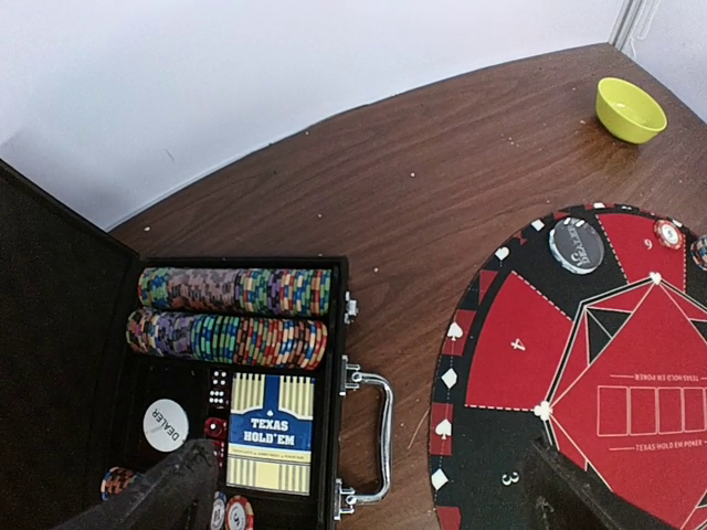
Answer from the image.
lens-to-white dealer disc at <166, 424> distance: 27.5 cm.
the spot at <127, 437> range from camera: 26.1 cm.
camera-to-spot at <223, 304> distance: 29.4 cm.
